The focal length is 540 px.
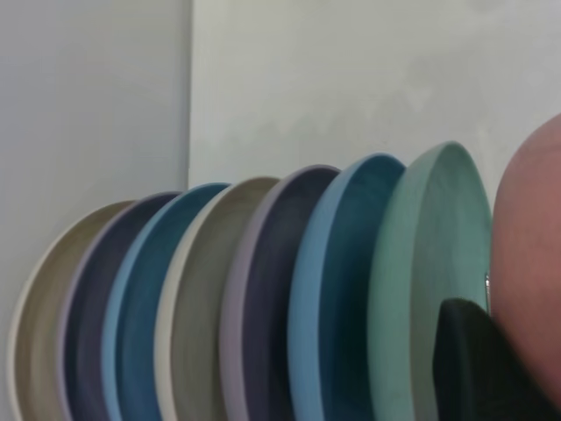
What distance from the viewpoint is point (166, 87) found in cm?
51.1

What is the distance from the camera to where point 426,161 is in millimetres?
247

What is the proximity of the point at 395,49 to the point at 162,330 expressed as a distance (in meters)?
0.302

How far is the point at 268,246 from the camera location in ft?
0.828

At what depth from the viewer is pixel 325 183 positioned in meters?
0.304

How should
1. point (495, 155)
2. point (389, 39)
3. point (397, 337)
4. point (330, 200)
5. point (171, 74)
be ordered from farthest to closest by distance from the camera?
point (171, 74) → point (389, 39) → point (495, 155) → point (330, 200) → point (397, 337)

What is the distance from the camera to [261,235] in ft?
0.817

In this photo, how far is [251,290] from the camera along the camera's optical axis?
0.778 ft

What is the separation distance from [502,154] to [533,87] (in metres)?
0.052

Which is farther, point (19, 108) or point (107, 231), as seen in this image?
point (19, 108)

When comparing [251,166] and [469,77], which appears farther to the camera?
[251,166]

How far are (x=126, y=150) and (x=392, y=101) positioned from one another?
229mm

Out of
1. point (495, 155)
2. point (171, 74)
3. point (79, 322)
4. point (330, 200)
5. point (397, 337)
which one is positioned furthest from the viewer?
point (171, 74)

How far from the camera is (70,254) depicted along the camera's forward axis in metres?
0.325

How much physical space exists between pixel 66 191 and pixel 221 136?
0.491 feet

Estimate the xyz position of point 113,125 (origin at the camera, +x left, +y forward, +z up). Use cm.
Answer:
(14.7, 45.9, 7.7)

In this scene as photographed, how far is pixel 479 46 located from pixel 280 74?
16.9 centimetres

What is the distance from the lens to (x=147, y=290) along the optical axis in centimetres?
27.9

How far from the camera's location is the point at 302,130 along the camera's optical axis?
0.466 meters

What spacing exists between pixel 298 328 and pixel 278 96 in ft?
0.991

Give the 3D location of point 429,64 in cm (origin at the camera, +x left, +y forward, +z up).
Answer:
(-11.1, 42.2, 11.9)

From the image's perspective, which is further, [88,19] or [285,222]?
[88,19]

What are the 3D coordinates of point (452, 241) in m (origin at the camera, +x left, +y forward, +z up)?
(-0.109, 0.352, -0.016)
